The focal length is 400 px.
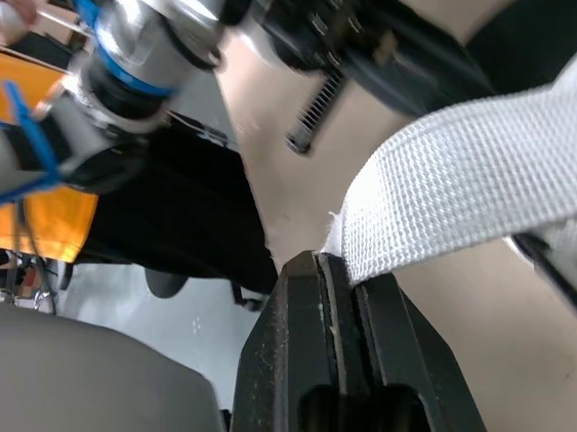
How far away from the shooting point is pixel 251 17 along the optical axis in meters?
0.144

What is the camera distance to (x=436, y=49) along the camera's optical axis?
0.129 meters

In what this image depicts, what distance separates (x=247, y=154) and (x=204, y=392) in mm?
190

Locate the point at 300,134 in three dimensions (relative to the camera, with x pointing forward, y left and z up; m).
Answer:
(0.186, -0.006, 0.037)

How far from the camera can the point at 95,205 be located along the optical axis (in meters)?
0.697

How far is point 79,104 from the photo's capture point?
26.9 cm

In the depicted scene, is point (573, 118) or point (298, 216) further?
point (298, 216)

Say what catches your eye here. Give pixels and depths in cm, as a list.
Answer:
- white webbing strap (478, 175): 6.6 cm

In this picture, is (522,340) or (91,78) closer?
(522,340)

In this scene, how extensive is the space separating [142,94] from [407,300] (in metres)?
0.232

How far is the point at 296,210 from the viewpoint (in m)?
0.284

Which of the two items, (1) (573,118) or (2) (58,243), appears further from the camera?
(2) (58,243)

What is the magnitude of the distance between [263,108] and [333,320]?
29.4 cm

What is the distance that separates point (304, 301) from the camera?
6.6 cm

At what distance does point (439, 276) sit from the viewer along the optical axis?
0.194 m

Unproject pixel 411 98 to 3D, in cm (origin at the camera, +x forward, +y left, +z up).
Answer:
(13.3, -4.1, 3.9)

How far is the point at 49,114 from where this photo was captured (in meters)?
0.275

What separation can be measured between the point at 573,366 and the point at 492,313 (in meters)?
0.034
